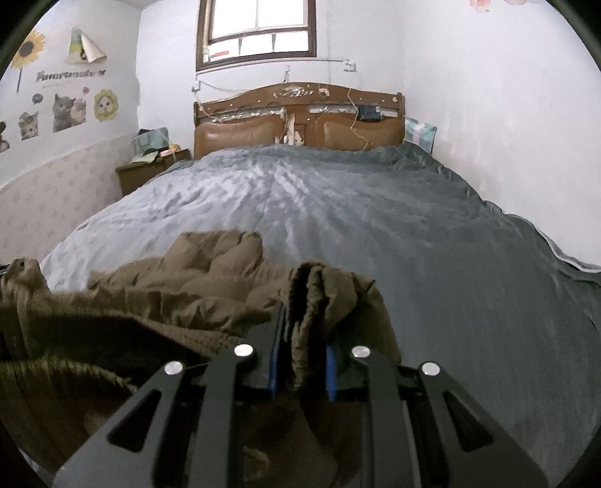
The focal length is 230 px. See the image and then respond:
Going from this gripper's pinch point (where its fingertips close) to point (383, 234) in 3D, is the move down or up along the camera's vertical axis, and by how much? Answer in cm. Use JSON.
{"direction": "up", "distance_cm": 6.8}

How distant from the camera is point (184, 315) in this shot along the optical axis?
238mm

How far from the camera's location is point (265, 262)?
1.398 ft

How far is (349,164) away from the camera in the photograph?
1254 millimetres

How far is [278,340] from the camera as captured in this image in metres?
0.081

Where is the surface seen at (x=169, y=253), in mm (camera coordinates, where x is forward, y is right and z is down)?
(423, -272, 13)

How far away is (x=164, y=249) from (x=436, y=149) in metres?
1.516

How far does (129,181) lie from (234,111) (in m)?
1.126

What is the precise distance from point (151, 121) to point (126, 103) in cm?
36.5

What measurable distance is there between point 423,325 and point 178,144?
7.542 feet

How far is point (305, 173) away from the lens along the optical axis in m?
1.094

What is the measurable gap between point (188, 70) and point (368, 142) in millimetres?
1736

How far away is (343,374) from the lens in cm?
6.8

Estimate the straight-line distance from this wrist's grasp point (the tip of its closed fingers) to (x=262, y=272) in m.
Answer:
0.268

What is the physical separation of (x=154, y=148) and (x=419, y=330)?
2281 millimetres

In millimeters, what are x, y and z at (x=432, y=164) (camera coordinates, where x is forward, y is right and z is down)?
(1156, 782, -489)

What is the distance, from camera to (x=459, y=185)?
925mm

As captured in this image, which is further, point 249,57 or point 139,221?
point 249,57

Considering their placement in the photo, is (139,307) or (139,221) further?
(139,221)

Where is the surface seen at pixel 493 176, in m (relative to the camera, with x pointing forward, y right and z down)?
(0.726, 0.853, -0.315)

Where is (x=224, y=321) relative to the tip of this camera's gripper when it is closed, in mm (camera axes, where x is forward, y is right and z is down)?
(104, -84, 45)

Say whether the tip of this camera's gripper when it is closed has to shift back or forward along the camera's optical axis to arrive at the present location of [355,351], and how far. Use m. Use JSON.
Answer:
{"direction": "back", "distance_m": 0.054}

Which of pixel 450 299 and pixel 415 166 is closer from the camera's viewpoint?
pixel 450 299

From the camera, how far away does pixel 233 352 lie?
0.235 feet

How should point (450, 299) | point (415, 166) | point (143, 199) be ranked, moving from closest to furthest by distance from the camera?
point (450, 299) → point (143, 199) → point (415, 166)

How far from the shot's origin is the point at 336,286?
0.096 metres

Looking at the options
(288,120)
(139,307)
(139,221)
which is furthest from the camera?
(288,120)
